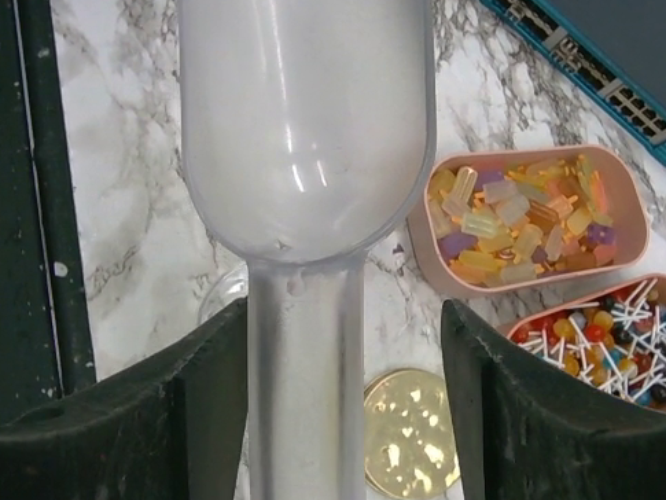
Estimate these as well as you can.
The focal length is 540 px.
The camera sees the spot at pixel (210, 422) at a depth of 11 cm.
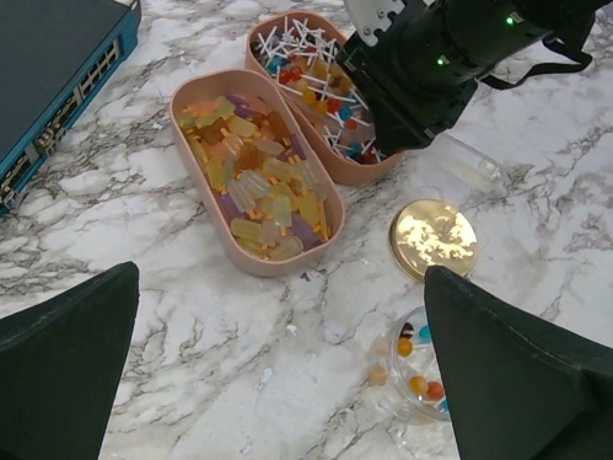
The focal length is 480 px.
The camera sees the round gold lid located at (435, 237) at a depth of 45 cm.
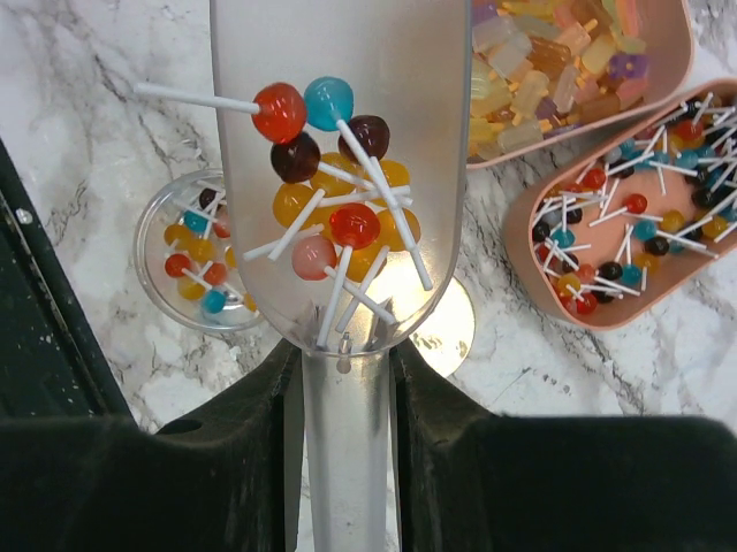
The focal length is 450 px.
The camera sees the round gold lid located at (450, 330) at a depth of 30 cm.
